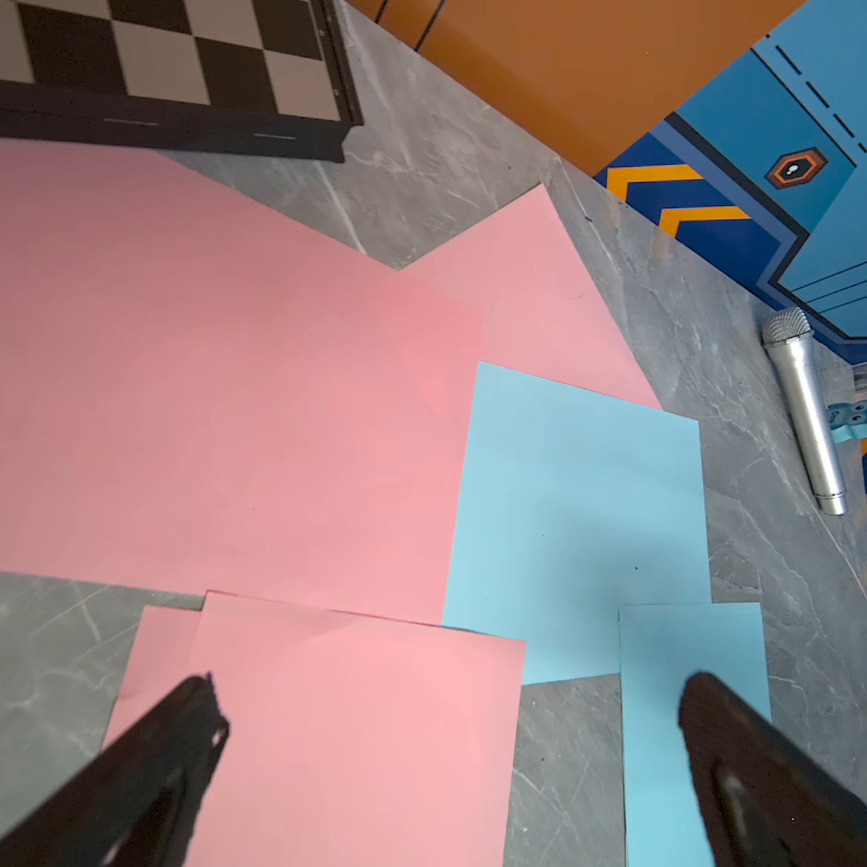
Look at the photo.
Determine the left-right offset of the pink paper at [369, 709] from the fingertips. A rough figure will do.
0.05 meters left
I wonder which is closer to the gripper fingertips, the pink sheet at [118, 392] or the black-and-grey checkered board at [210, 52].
the pink sheet
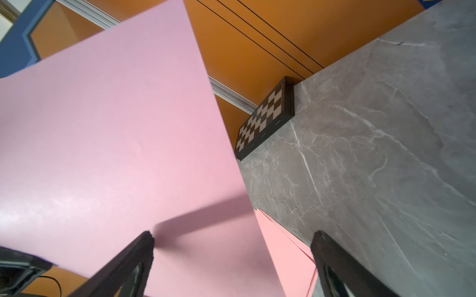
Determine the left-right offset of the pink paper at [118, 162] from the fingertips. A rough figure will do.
0.06 meters left
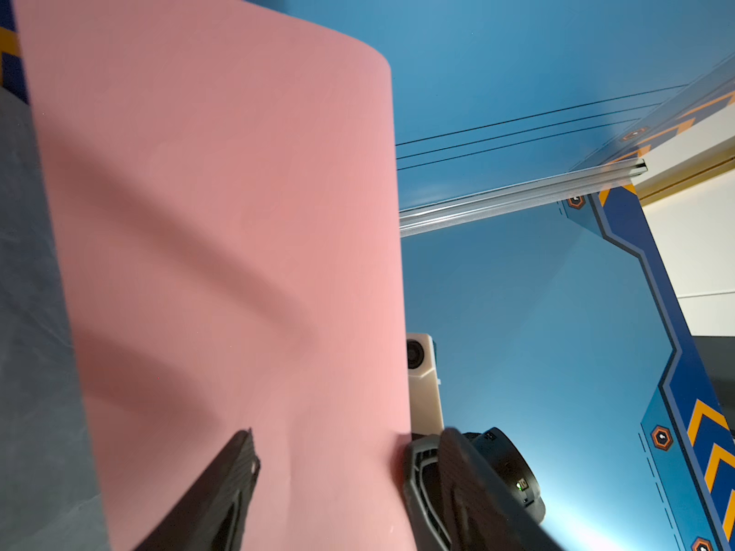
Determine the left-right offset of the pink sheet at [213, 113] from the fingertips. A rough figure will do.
0.05 meters left
